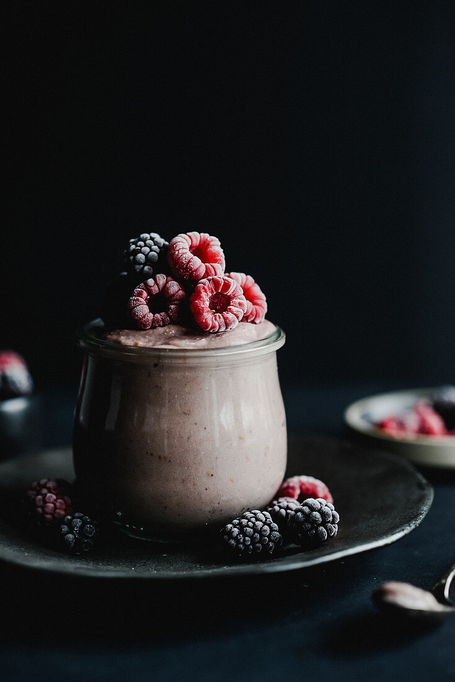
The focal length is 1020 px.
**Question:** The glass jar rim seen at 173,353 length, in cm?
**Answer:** 7 centimeters end to end.

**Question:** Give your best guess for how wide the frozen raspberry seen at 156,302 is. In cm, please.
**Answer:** Best guess: 2 centimeters.

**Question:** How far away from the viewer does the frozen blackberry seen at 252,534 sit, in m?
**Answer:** About 0.37 meters from the camera.

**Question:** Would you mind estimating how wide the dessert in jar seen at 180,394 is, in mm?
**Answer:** I'd estimate 75 millimeters.

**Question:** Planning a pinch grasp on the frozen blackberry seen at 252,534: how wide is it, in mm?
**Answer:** I'd put it at 16 millimeters.

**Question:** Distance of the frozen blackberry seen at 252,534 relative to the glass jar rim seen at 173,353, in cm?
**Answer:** It's about 7 centimeters.

